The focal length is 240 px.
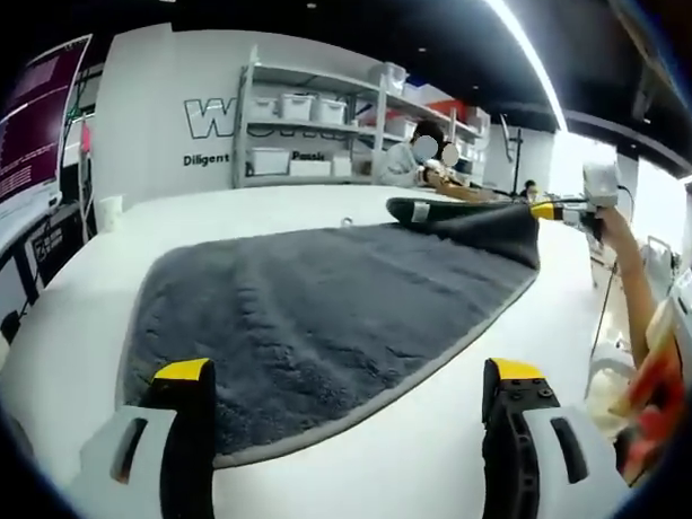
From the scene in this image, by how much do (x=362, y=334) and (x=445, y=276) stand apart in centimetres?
16.1

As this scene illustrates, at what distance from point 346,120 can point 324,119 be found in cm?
83.1

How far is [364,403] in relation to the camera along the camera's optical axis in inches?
4.93

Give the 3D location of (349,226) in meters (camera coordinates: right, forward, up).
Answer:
(0.007, 0.485, 0.068)

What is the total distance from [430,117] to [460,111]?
4.866 ft

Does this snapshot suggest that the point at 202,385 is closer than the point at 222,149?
Yes

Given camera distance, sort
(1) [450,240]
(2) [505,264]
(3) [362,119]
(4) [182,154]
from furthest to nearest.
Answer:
1. (3) [362,119]
2. (4) [182,154]
3. (1) [450,240]
4. (2) [505,264]

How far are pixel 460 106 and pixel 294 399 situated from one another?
17.472ft

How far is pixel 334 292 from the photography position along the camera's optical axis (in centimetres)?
23.8

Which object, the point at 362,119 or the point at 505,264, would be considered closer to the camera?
the point at 505,264

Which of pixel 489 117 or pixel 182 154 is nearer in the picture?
pixel 182 154

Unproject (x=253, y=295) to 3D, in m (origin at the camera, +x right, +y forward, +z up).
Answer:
(-0.090, 0.218, -0.034)

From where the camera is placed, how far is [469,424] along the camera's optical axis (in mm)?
110

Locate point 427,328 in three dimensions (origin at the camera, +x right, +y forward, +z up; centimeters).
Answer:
(7.1, 19.5, -6.1)

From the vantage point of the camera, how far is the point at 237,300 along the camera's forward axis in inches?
8.11

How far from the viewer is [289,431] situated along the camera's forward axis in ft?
0.334

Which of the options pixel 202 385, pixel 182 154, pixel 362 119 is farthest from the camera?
pixel 362 119

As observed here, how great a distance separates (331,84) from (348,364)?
285.3 centimetres

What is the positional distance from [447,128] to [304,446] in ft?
14.367

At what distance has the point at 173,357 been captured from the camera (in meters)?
0.128

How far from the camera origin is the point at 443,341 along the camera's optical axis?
0.593 ft

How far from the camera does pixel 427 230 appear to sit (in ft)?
1.527

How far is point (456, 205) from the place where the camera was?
0.428m
